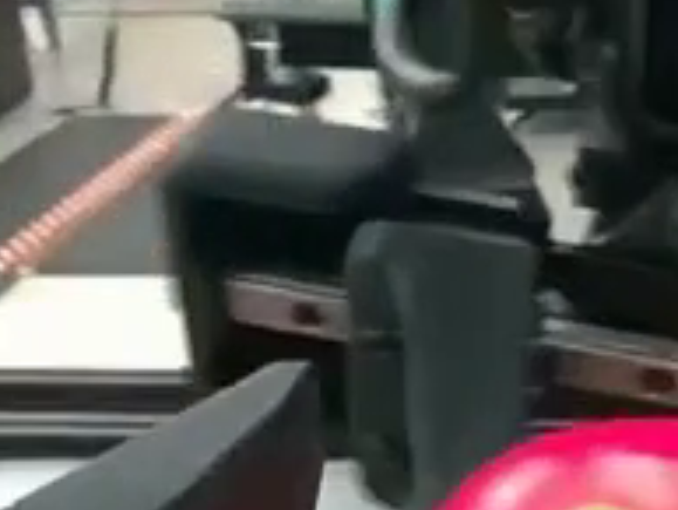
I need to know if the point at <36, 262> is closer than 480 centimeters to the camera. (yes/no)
yes
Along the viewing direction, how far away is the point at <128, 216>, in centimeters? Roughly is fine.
Approximately 328 centimeters.
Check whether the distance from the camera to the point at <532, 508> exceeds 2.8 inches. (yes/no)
yes
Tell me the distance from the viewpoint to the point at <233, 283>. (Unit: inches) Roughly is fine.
Looks like 8 inches.
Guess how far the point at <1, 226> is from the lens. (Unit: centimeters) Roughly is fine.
The point at <1, 226> sits about 327 centimeters away.
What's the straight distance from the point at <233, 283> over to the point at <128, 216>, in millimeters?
Approximately 3132 millimeters.
